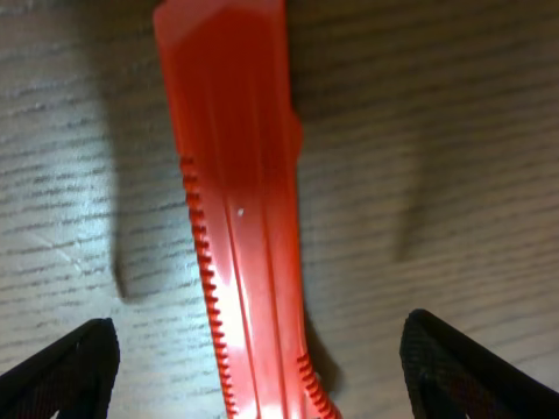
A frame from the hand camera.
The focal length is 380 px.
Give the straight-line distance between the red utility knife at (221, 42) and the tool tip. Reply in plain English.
Measured from the fingertips, the red utility knife at (221, 42) is 7.0 centimeters away.
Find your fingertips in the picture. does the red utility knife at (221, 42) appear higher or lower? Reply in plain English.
The red utility knife at (221, 42) is higher in the picture.
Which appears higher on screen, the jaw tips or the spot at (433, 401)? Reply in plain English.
In the image, the jaw tips appear higher than the spot at (433, 401).
